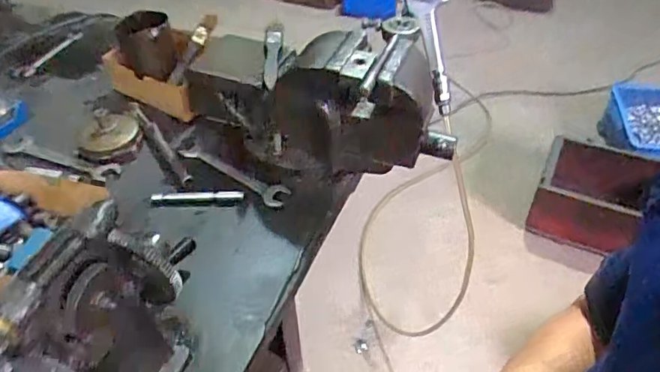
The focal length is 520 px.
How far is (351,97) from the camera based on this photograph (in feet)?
1.913

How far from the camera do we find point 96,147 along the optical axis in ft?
2.167

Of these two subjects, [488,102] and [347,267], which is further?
[488,102]

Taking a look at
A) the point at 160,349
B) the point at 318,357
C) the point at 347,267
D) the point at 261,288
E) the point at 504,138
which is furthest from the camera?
the point at 504,138

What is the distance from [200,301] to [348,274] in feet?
2.850

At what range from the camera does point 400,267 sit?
4.282 feet

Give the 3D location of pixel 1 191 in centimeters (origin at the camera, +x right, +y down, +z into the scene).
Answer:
(-36.9, 0.6, 58.5)

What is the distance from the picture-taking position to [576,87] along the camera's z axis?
2392 mm

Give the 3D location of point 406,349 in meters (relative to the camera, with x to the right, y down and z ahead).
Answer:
(0.169, 0.360, 1.144)

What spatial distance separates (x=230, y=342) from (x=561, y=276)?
3.276 ft

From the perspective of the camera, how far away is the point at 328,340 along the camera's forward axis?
1.152 m

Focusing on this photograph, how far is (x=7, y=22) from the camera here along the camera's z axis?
83.3 centimetres

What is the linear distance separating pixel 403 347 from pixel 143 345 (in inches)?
31.50

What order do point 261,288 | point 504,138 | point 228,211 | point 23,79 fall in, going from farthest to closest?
point 504,138
point 23,79
point 228,211
point 261,288

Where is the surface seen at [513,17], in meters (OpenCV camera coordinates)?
(0.742, -0.681, 2.110)

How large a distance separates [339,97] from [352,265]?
2.874 feet

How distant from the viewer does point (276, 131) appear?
64.0 centimetres

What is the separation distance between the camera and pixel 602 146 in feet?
4.929

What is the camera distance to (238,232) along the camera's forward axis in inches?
23.04

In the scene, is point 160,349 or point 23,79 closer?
point 160,349

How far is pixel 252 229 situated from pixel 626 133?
137.3 cm

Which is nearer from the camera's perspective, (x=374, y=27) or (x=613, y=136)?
(x=374, y=27)

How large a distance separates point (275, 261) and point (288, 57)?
0.853 ft
